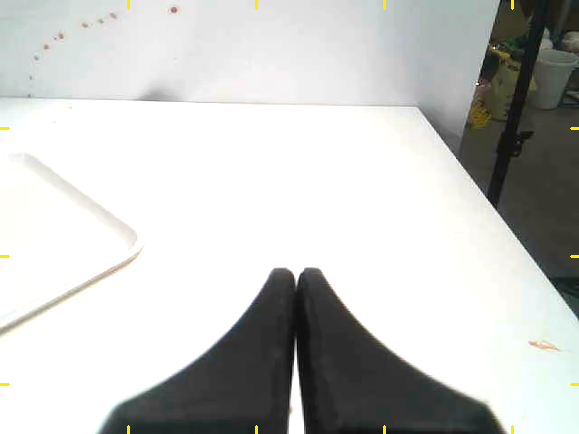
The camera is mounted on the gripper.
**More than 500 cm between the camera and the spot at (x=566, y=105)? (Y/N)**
N.

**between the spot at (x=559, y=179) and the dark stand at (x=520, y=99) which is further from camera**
Comparing the dark stand at (x=520, y=99) and the spot at (x=559, y=179), the more distant object is the spot at (x=559, y=179).

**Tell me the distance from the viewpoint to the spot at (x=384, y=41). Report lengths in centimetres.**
The spot at (x=384, y=41) is at a depth of 66.7 cm.

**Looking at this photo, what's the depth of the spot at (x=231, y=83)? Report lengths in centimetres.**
The z-distance from the camera to the spot at (x=231, y=83) is 70.6 cm.

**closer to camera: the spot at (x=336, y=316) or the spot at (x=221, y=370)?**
Comparing how far the spot at (x=336, y=316) and the spot at (x=221, y=370) are from the camera, the nearer is the spot at (x=221, y=370).

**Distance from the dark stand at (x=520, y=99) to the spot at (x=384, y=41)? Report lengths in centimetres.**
In the real scene, the spot at (x=384, y=41) and the dark stand at (x=520, y=99) are separated by 27.7 cm, point to point.

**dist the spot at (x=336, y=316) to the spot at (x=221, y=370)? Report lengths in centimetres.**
Taking depth into account, the spot at (x=336, y=316) and the spot at (x=221, y=370) are 2.9 cm apart.

